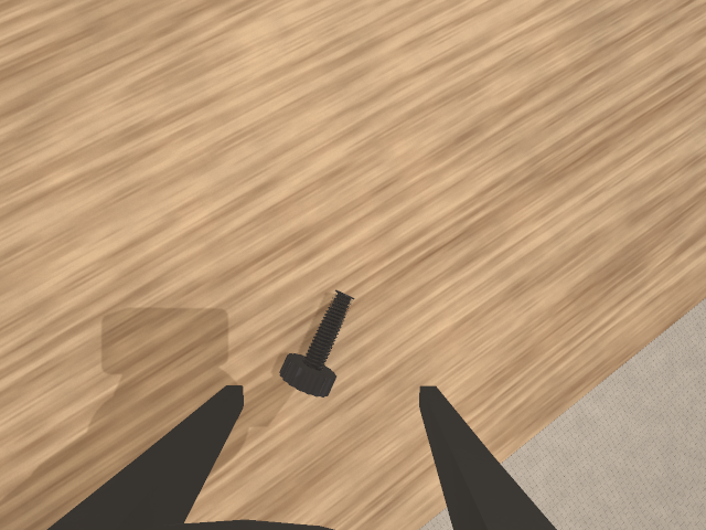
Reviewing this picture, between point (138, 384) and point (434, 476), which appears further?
point (434, 476)

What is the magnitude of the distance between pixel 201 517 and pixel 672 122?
526 mm

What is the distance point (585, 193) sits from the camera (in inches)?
11.12

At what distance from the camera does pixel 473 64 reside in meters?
0.269

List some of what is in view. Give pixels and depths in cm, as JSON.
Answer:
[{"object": "bolt", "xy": [311, 367], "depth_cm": 21.5}]

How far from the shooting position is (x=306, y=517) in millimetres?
238

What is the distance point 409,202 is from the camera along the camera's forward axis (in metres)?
0.257

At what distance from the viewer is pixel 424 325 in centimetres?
25.6

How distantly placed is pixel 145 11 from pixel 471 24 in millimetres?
258

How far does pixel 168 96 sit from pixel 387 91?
16.7 centimetres

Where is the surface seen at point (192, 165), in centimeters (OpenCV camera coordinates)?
(-11.9, -7.4, 23.3)

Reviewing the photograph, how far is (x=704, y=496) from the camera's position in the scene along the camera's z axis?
4.424ft

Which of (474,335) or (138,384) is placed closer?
(138,384)

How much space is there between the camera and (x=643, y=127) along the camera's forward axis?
0.964 ft

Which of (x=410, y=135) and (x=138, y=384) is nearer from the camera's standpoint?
(x=138, y=384)

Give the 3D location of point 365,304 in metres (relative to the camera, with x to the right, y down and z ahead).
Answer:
(0.010, 0.031, 0.249)

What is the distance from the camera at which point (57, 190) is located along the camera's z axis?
0.219 m

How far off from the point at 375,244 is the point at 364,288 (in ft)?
0.119
